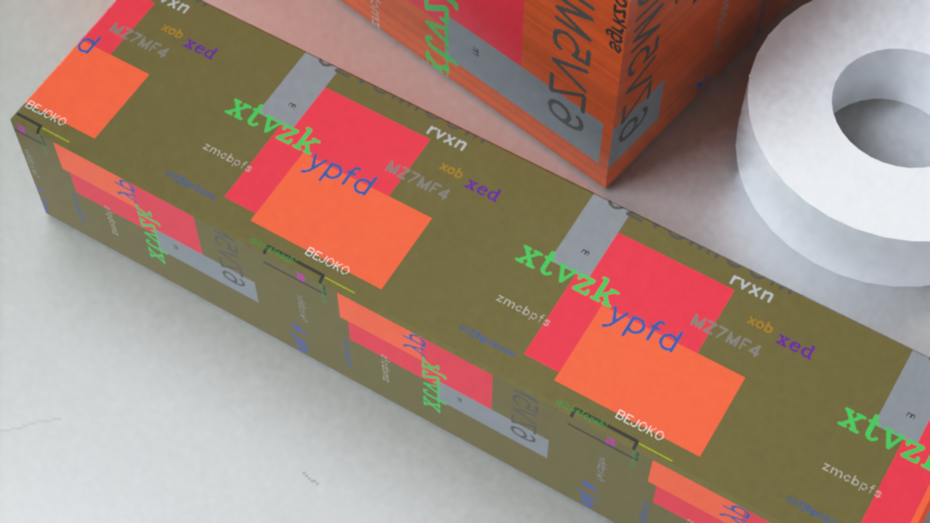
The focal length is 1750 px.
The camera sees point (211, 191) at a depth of 35 cm.
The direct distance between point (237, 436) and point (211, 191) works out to 5 cm.
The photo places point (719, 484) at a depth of 32 cm.
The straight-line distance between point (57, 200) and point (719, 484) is 16 cm.
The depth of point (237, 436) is 36 cm.
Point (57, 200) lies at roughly 38 cm from the camera.
